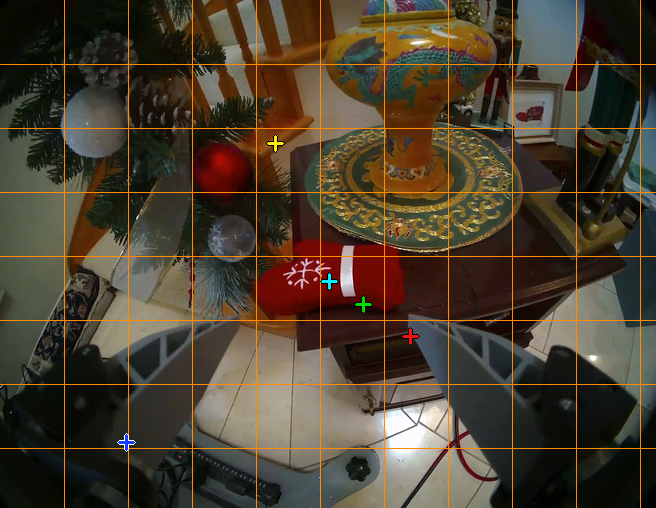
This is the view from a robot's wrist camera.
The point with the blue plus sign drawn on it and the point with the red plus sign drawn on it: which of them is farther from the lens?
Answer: The point with the red plus sign drawn on it.
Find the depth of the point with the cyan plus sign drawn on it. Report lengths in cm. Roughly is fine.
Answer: 19 cm.
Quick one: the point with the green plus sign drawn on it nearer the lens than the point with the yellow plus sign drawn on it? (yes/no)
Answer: Yes.
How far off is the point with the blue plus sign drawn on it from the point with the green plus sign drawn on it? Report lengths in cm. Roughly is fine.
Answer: 18 cm.
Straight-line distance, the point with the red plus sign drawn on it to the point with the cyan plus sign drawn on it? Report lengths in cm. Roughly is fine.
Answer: 19 cm.
